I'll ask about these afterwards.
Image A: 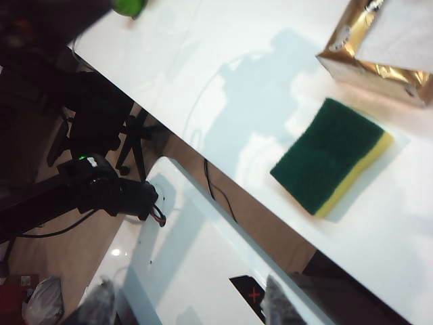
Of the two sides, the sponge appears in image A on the right.
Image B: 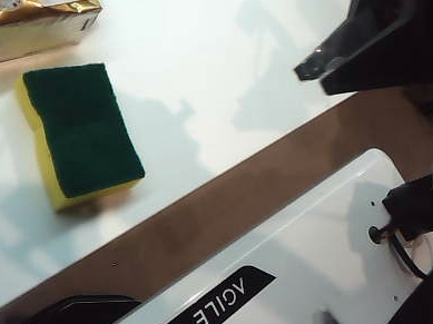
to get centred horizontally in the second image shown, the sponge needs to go right.
